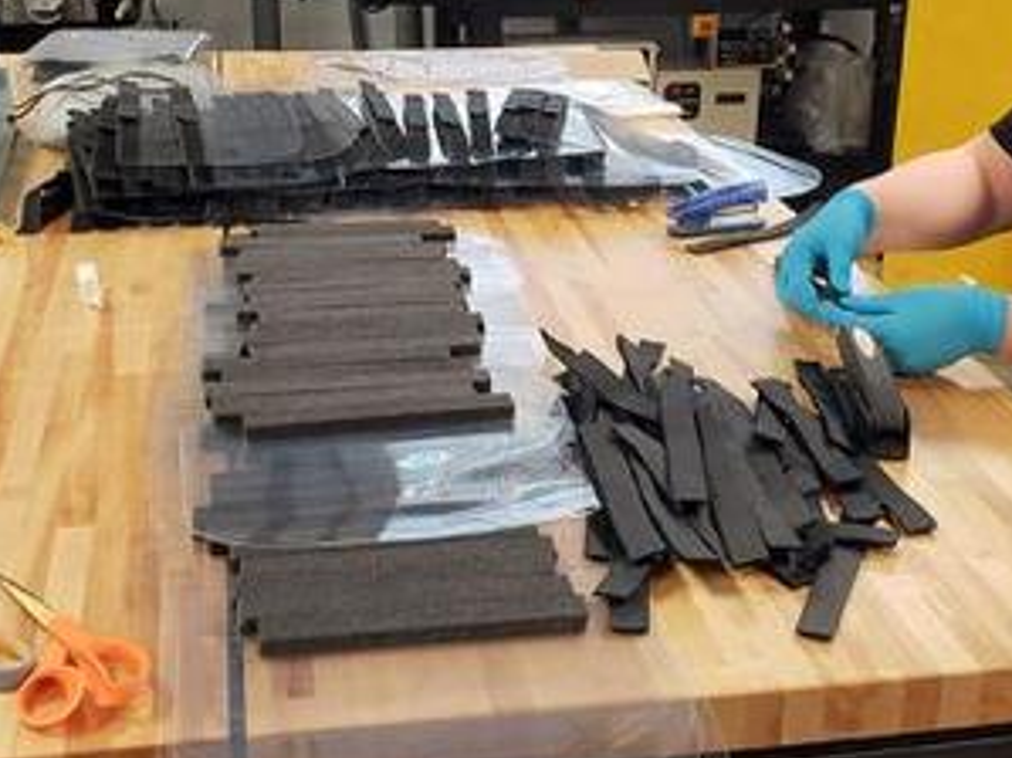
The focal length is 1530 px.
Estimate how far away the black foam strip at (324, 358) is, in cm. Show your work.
Edge pixels: (202, 365), (481, 344)
Physical size ≈ 23.1 cm
Size in the image = √((481 - 202)² + (365 - 344)²) = 280 px
Depth = focal length · physical size / size in the image = 1530 · 23.1 / 280 = 126.2 cm
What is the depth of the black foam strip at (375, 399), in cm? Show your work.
Edge pixels: (209, 410), (502, 392)
Physical size ≈ 22.7 cm
Size in the image = √((502 - 209)² + (410 - 392)²) = 294 px
Depth = focal length · physical size / size in the image = 1530 · 22.7 / 294 = 118.1 cm
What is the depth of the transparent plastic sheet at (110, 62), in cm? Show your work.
Edge pixels: (16, 109), (210, 37)
Physical size ≈ 29.5 cm
Size in the image = √((210 - 16)² + (109 - 37)²) = 207 px
Depth = focal length · physical size / size in the image = 1530 · 29.5 / 207 = 218.0 cm
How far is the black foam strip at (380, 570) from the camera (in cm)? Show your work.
Edge pixels: (234, 584), (558, 558)
Physical size ≈ 20.6 cm
Size in the image = √((558 - 234)² + (584 - 558)²) = 325 px
Depth = focal length · physical size / size in the image = 1530 · 20.6 / 325 = 97.0 cm
